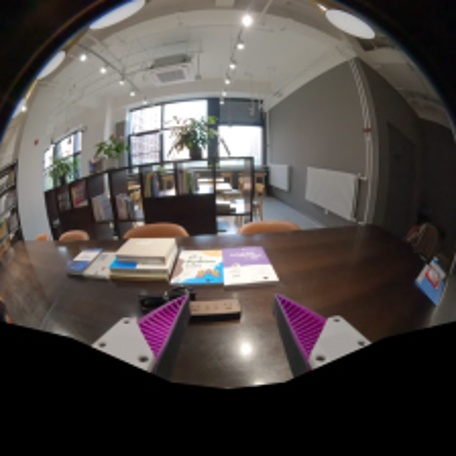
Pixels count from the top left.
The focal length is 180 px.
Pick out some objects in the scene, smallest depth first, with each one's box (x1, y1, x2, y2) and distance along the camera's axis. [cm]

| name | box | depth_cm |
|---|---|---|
| brown power strip | [189, 299, 240, 320] | 46.3 |
| thick white book | [83, 252, 116, 279] | 64.5 |
| thick white book | [116, 238, 177, 265] | 64.8 |
| colorful paperback book | [171, 250, 224, 285] | 69.1 |
| colorful paperback book | [222, 246, 279, 287] | 69.3 |
| orange chair | [124, 222, 189, 238] | 106.2 |
| orange chair | [238, 220, 301, 234] | 111.3 |
| green potted plant | [169, 116, 230, 161] | 162.7 |
| green potted plant | [94, 134, 130, 171] | 172.5 |
| black bookshelf | [45, 157, 254, 240] | 179.8 |
| white radiator | [305, 167, 360, 222] | 261.7 |
| white radiator | [269, 163, 289, 191] | 522.0 |

